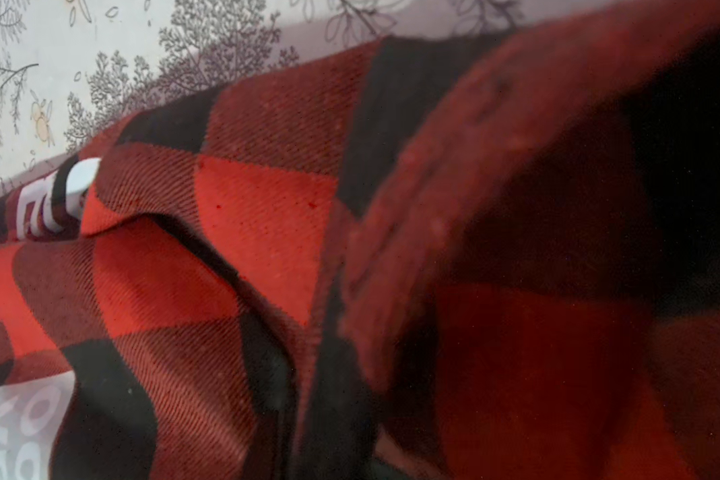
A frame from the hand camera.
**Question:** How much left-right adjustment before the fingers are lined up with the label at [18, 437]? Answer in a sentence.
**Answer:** The left/right displacement of the label at [18, 437] relative to the tool tip is 0.092 m to the left.

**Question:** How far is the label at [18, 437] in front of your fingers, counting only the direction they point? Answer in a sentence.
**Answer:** Projected onto the approach axis, the distance from the fingertips to the label at [18, 437] comes to 0.038 m.

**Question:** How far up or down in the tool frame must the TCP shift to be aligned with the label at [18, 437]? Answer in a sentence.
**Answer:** The TCP, moving up or down in the gripper's frame to center on the label at [18, 437], needs to go 0.052 m down.

